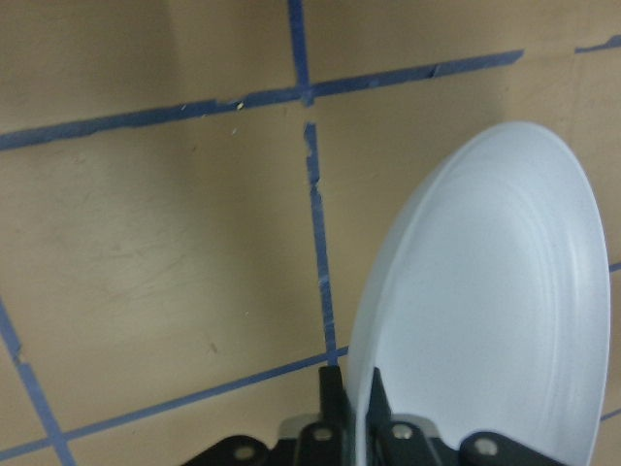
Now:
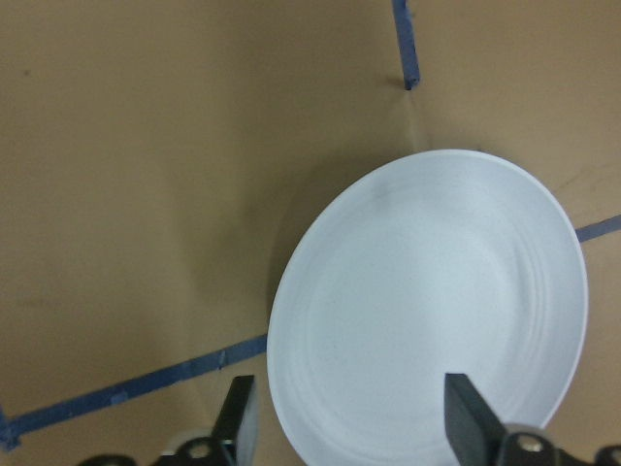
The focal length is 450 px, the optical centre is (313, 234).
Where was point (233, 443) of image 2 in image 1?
on the gripper
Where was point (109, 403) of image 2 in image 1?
[366, 88]
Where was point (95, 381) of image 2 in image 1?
[362, 70]
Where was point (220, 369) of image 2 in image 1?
[432, 80]
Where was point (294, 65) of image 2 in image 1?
out of view
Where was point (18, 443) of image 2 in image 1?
[313, 103]
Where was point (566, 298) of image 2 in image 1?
out of view
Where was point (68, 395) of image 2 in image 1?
[345, 76]
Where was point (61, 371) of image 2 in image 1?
[345, 58]
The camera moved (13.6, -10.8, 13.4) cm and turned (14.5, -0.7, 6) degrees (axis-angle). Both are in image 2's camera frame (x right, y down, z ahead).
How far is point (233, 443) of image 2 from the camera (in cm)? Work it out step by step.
In image 1: it moves with the camera, so can't triangulate
Depth by eye ≈ 12.7 cm
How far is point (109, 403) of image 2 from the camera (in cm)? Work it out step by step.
In image 1: (366, 88)
Lens distortion: small
Without the rotation = (366, 88) rotated by (-14.5, 0.7, -6) degrees = (360, 202)
Disparity in x = 360 - 109 = 251 px
Pixels from centre = 360 - 313 = 47 px
Depth = (focal length · move right - pixels from centre · move ahead) / disparity = (450 · 13.6 - 47 · 13.4) / 251 = (6120 - 629.8) / 251 = 5490.2 / 251 = 21.9 cm
